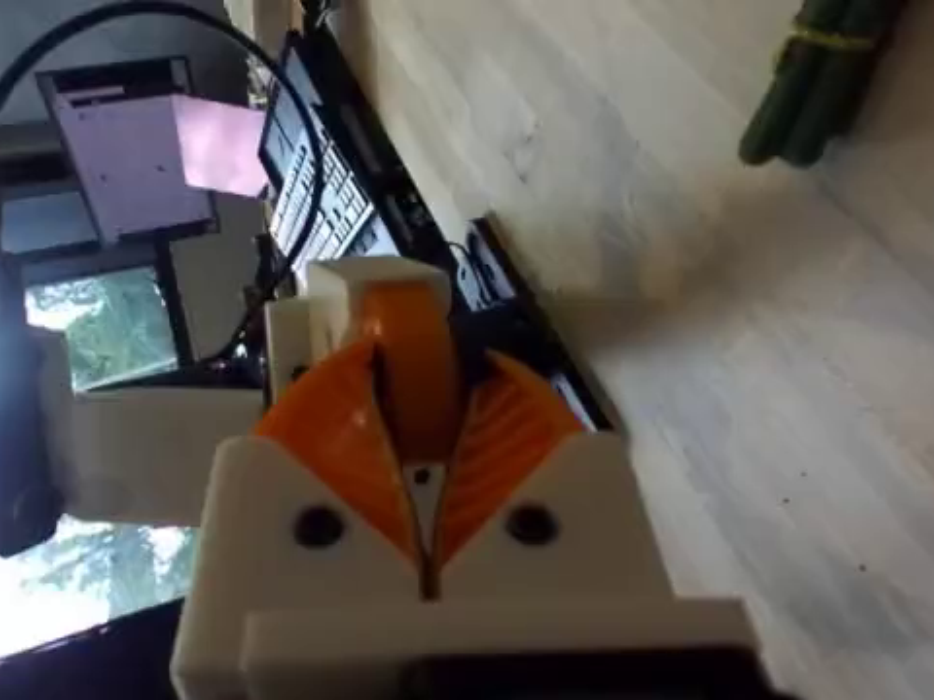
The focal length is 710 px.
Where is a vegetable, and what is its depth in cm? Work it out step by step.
Location: (822, 88)
Opposite edges: (776, 61), (862, 98)
Span in pixels = sqrt((862 - 776)^2 + (98 - 61)^2) = 94 px
True span ≈ 3.3 cm
Distance from the camera = focal length * true span / span in pixels = 710 * 3.3 / 94 = 24.9 cm
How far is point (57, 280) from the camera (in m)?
3.285
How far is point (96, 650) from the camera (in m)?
1.756
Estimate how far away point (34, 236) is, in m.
3.069
